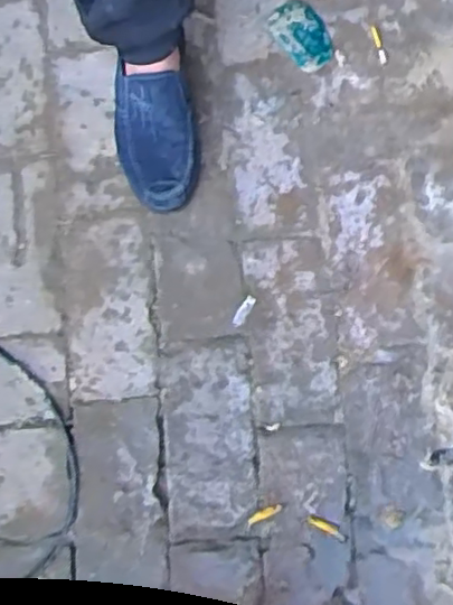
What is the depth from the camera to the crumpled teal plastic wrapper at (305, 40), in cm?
101.2
